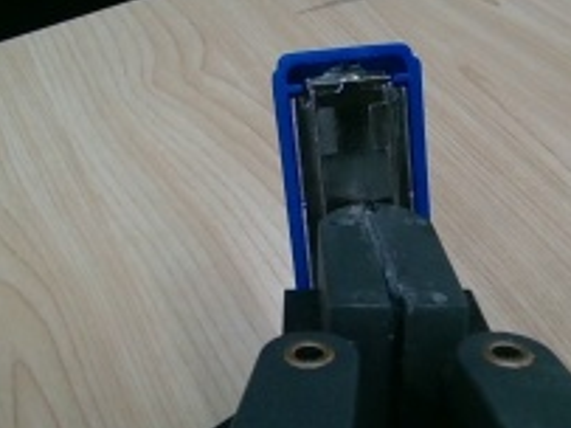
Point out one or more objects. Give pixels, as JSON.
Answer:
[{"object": "swung-open blue cover", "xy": [347, 54]}]

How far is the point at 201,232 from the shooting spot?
0.236 metres

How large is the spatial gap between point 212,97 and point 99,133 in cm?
5.4

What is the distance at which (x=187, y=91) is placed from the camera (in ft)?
0.984

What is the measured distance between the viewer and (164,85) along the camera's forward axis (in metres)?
0.305

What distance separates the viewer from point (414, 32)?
317mm

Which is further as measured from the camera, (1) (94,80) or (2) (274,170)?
(1) (94,80)

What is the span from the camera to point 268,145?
0.877 feet

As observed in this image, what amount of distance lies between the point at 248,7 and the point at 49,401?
0.791 ft

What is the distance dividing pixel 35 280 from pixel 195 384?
0.258 feet

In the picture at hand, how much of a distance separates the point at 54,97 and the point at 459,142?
0.196 meters

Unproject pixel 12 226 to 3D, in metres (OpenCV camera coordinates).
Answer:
(-0.108, 0.005, 0.249)

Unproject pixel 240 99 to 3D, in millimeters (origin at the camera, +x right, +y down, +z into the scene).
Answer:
(-21, -54, 291)

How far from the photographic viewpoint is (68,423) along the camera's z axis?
0.188 meters

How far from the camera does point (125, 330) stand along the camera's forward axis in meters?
0.209

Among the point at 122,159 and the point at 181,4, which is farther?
the point at 181,4

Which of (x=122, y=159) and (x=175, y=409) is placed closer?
(x=175, y=409)

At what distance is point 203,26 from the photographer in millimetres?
339
